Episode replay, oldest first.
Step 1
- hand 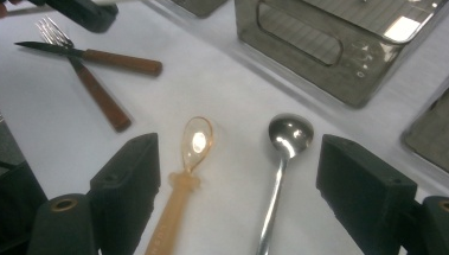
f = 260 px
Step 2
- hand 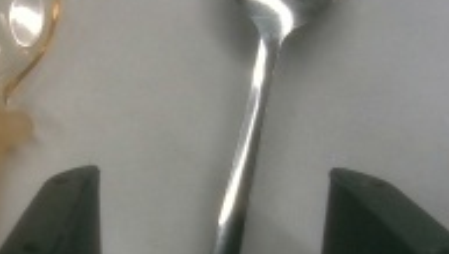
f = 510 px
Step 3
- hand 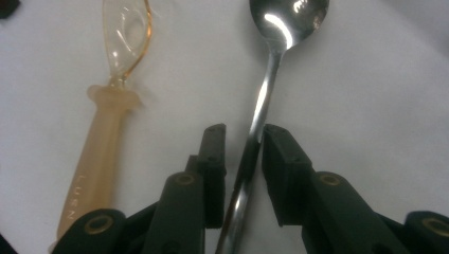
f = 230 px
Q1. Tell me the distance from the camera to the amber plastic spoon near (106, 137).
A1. approximately 0.109 metres

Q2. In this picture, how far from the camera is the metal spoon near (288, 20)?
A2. approximately 0.093 metres

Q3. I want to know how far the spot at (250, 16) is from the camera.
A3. approximately 0.117 metres

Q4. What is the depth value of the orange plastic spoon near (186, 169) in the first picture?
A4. approximately 0.211 metres

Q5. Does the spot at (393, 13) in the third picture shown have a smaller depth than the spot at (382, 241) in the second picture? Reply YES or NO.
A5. NO

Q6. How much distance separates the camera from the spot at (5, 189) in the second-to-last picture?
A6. approximately 0.136 metres

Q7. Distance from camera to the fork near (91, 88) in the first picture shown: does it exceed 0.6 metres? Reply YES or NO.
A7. NO

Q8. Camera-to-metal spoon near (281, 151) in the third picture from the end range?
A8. approximately 0.214 metres

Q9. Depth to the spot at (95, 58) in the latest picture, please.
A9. approximately 0.123 metres

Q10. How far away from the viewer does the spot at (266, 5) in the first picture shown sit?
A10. approximately 0.232 metres

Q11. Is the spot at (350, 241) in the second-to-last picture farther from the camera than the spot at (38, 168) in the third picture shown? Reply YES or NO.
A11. NO

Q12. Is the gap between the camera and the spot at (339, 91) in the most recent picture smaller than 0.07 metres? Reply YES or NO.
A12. NO

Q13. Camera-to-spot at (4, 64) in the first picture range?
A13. approximately 0.306 metres

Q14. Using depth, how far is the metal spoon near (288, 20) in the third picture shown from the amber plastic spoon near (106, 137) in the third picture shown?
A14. approximately 0.096 metres

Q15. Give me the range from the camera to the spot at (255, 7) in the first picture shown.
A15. approximately 0.232 metres

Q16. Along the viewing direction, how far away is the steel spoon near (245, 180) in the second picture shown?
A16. approximately 0.137 metres

